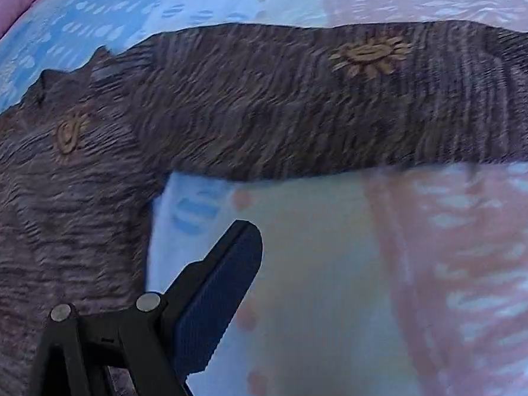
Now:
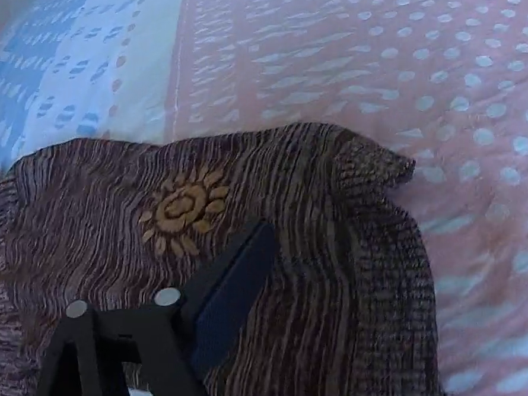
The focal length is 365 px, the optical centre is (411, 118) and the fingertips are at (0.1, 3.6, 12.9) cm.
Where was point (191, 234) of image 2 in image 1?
[387, 61]
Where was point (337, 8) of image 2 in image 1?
out of view
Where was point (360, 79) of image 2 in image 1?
[492, 5]
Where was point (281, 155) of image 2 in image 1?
[451, 30]
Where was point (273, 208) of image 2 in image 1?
[452, 52]
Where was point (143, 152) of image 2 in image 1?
[315, 30]
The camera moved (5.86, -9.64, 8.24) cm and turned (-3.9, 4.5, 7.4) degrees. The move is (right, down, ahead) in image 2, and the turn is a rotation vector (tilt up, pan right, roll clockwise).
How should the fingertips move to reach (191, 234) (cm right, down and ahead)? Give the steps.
Same point in image 1: (387, 61)
Lens distortion: too large to triangulate
Estimated depth ≈ 13.6 cm
Right of the camera ≈ -9.9 cm
Down from the camera ≈ 5.2 cm
Offset = (right, down, depth) − fingertips = (-9.9, 5.2, 13.6) − (0.1, 3.6, 12.9) = (-10.0, 1.6, 0.7) cm
Would closing now pinch that exact spot? no
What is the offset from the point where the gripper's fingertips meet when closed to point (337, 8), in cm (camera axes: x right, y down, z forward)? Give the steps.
Same point in image 1: out of view, so can't triangulate
Estimated depth ≈ 25.7 cm
Right of the camera ≈ -5.5 cm
Down from the camera ≈ -8.1 cm
Offset = (right, down, depth) − fingertips = (-5.5, -8.1, 25.7) − (0.1, 3.6, 12.9) = (-5.6, -11.7, 12.8) cm
Would closing now pinch that exact spot? no
